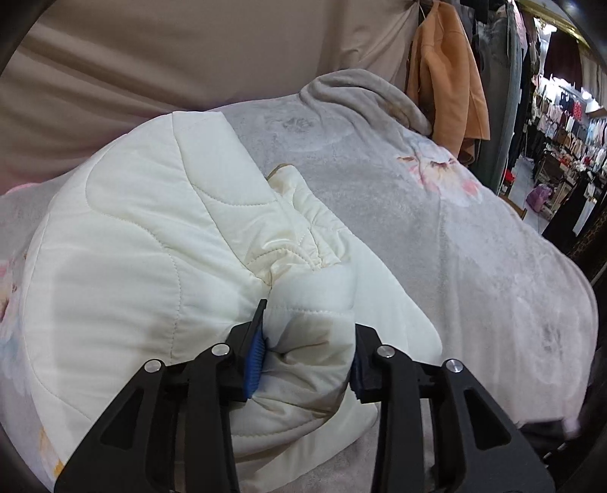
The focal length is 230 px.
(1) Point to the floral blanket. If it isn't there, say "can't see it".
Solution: [436, 235]
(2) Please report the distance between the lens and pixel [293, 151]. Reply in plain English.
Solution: Measured from the camera, pixel [293, 151] is 14.4 inches away.
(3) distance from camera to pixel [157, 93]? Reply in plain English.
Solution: The photo places pixel [157, 93] at a depth of 13.2 inches.
